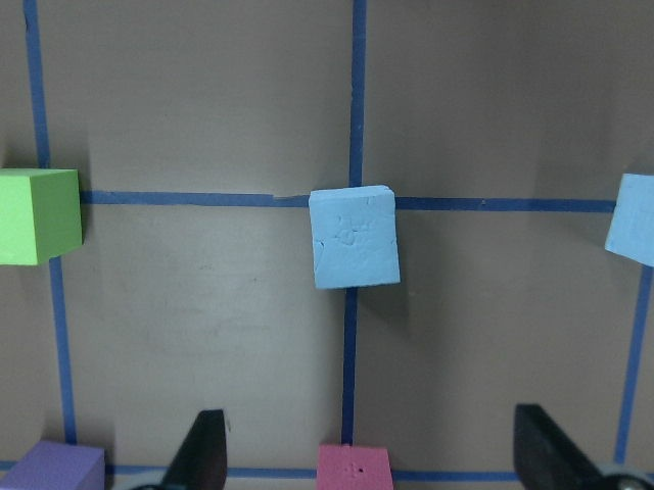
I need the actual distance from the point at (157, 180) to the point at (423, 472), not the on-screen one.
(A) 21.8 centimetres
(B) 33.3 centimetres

B

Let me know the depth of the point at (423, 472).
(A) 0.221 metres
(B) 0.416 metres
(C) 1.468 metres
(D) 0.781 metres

B

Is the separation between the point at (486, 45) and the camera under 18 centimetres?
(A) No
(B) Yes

A

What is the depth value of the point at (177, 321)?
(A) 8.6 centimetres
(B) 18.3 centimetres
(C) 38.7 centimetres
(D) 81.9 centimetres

C

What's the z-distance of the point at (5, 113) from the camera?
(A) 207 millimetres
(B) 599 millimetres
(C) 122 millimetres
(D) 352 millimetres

D

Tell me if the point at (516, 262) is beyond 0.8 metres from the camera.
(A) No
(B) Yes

A

